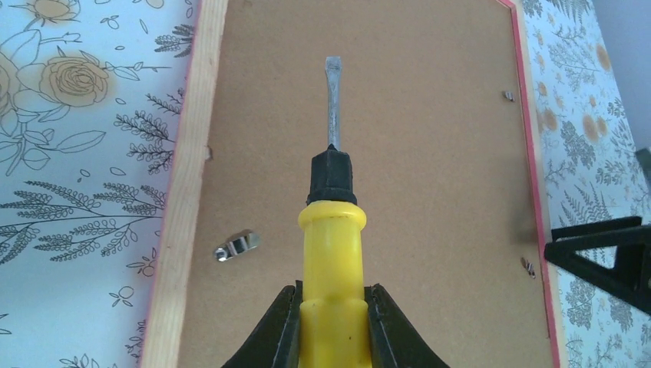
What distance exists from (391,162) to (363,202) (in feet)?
0.133

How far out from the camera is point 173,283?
0.534 ft

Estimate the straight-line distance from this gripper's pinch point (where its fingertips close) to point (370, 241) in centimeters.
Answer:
12.3

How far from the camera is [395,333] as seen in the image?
0.210ft

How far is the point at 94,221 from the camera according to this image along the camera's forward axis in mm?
153

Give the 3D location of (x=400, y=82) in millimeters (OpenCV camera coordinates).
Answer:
(58, -80, 263)

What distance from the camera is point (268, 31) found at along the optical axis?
220 millimetres

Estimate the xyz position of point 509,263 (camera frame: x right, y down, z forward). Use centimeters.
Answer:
(15.6, 6.9, 28.3)

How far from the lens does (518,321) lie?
0.274 m

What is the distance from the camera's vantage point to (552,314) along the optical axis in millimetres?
300

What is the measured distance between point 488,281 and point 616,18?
59.5cm

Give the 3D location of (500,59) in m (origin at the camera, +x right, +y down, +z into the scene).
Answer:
(0.182, -0.130, 0.347)

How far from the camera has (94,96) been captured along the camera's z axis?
0.163 meters

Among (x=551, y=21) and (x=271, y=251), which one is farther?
(x=551, y=21)

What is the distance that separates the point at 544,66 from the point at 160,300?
0.489m

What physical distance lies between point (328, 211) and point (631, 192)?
594mm

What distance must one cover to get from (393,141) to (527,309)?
0.192 meters

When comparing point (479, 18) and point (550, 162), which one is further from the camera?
point (550, 162)

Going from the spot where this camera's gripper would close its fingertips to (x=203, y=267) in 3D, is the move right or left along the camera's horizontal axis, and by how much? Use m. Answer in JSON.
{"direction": "left", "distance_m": 0.066}

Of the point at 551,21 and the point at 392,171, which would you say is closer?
the point at 392,171

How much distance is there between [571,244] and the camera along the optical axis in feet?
0.827

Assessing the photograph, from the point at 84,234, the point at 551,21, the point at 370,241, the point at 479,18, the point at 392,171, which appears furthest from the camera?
the point at 551,21

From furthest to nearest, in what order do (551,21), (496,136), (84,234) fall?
(551,21) → (496,136) → (84,234)

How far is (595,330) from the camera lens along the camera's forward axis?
356 millimetres

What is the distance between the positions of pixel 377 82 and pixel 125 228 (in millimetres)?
190

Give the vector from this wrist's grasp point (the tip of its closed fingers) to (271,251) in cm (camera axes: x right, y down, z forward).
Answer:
(-3.4, 0.5, 9.6)

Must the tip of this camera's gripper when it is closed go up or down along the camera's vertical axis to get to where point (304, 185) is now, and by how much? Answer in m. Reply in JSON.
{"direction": "up", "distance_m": 0.033}
